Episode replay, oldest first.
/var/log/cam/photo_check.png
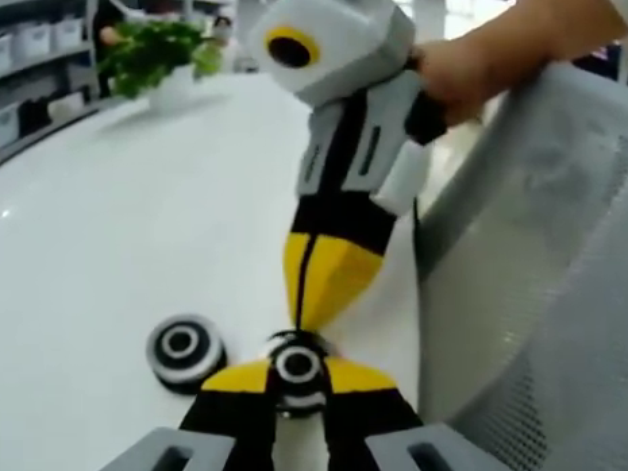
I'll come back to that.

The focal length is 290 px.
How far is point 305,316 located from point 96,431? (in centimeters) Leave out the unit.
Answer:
13.6
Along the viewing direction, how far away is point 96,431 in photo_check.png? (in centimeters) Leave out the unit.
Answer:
9.4
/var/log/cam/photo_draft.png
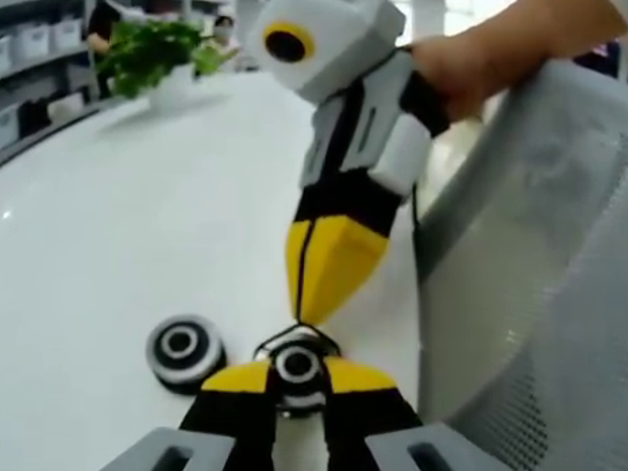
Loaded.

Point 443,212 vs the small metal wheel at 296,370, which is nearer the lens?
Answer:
small metal wheel at 296,370
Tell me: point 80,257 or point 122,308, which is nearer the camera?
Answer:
point 122,308
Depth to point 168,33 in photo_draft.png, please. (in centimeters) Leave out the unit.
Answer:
52.7
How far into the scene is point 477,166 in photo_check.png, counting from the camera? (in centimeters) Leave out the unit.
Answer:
21.5
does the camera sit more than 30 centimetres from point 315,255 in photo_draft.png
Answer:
no
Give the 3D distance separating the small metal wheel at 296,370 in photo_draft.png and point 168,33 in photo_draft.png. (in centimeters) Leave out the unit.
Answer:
79.2
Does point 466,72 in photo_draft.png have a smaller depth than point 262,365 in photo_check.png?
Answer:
no
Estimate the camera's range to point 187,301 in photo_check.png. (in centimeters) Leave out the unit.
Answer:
17.7
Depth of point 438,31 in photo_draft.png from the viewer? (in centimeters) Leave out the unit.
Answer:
348.8
